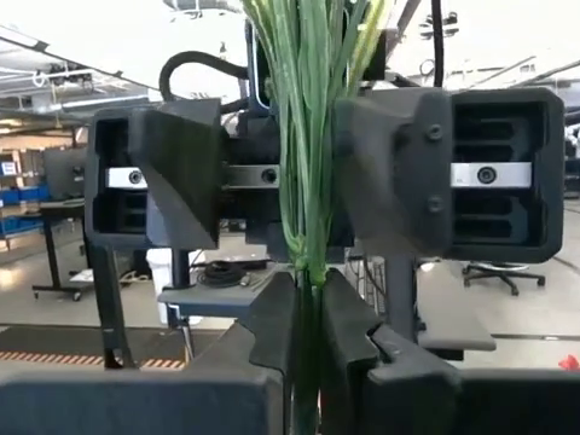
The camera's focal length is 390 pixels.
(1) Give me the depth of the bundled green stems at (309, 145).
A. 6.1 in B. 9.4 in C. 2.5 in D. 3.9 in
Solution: D
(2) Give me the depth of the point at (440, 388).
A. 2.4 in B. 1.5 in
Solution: B
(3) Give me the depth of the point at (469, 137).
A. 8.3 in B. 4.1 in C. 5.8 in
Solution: C
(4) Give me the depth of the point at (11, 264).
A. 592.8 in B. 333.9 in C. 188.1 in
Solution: C
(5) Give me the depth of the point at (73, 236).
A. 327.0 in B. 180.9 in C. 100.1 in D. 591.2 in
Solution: B
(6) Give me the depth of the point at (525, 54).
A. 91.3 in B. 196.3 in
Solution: B
